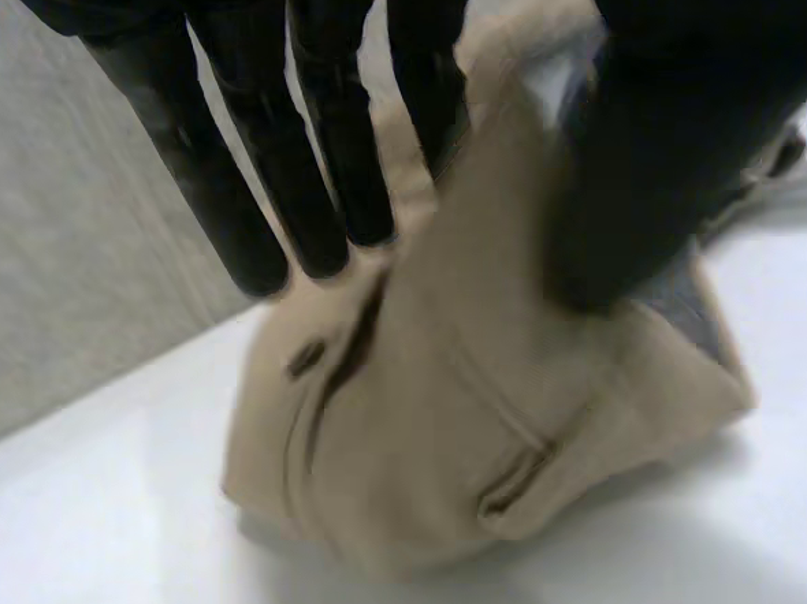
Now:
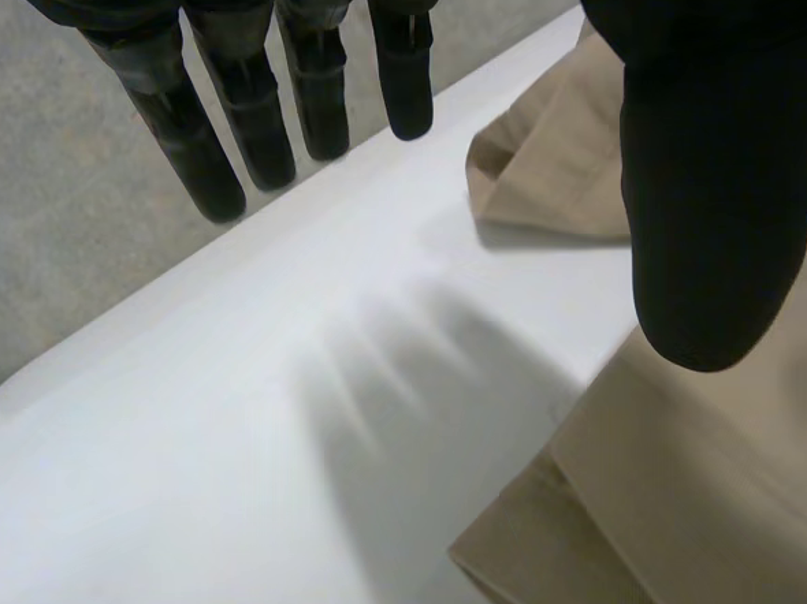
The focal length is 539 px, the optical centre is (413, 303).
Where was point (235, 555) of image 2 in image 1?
out of view
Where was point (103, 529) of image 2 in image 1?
out of view
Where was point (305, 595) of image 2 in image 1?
out of view
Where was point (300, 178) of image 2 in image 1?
[61, 401]
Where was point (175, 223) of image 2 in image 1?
out of view
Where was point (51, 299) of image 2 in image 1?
out of view
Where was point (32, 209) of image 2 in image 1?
out of view
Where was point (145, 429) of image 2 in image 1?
out of view
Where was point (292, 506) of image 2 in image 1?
out of view
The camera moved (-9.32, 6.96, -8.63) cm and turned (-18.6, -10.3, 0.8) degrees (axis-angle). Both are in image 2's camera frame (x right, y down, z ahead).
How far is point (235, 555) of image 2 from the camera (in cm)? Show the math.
Match in image 1: out of view, so can't triangulate
Depth ≈ 19.5 cm
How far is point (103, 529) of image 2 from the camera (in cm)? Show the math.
Match in image 1: out of view, so can't triangulate
Depth ≈ 25.3 cm
